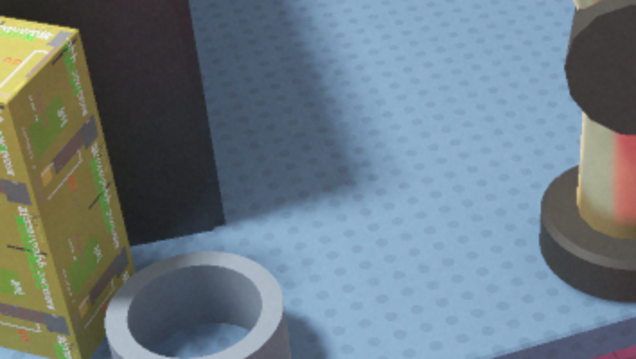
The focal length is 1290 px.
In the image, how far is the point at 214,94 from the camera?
98.8cm

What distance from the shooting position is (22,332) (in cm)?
77.4

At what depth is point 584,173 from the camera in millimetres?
769

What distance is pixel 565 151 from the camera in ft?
2.956

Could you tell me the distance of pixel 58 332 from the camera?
2.495ft

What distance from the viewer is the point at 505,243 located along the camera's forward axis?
830 millimetres

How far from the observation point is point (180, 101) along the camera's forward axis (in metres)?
0.797

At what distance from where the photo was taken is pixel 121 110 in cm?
79.2

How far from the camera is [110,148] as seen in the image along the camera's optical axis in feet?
2.647

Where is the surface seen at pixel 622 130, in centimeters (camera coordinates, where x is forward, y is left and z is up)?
(70.7, -16.9, 2.8)
